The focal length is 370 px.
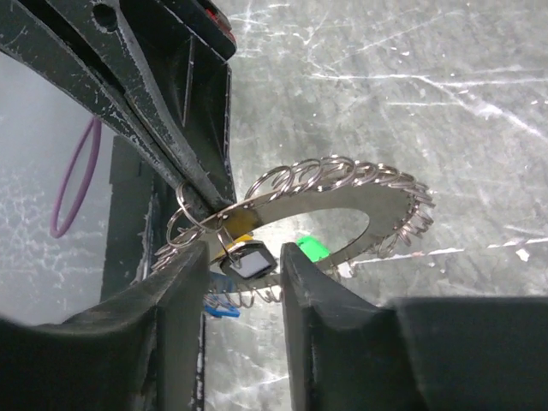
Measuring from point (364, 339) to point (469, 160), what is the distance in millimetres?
303

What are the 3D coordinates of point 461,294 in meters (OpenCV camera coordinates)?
(0.135, 0.064, 0.273)

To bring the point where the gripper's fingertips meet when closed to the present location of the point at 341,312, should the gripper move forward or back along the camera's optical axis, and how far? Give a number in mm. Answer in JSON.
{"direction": "back", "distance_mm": 73}

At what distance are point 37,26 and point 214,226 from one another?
0.317ft

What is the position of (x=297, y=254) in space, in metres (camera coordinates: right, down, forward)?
(0.008, 0.016, 0.125)

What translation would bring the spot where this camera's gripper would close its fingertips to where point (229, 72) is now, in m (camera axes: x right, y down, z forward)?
(-0.010, -0.082, 0.028)

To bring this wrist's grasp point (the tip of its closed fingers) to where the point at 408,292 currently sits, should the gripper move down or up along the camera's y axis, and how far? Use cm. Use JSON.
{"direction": "down", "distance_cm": 4.8}

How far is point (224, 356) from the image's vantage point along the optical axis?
31.4 cm

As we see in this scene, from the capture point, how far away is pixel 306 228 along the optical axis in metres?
0.329

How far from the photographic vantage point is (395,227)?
0.195 meters

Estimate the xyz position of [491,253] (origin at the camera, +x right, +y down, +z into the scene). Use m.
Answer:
(0.158, 0.035, 0.276)

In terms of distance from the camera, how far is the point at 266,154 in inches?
14.53

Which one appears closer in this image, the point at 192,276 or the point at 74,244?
the point at 192,276

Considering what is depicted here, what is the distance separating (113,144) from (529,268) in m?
0.429

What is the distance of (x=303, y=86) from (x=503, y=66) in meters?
0.176

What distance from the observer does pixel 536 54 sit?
0.314m

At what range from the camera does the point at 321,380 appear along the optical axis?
63 mm

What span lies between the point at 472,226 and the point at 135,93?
25.8 centimetres

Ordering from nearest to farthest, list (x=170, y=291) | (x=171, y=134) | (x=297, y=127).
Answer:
(x=170, y=291), (x=171, y=134), (x=297, y=127)

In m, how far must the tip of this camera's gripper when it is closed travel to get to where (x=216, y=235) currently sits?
0.016

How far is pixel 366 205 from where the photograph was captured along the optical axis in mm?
171

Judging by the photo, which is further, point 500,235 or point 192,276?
point 500,235

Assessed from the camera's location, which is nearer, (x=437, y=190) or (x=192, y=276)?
(x=192, y=276)

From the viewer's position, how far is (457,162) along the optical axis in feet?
1.003

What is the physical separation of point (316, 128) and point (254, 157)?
0.219 feet

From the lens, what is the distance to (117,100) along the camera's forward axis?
138mm

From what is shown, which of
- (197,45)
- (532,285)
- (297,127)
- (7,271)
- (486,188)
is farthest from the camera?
(7,271)
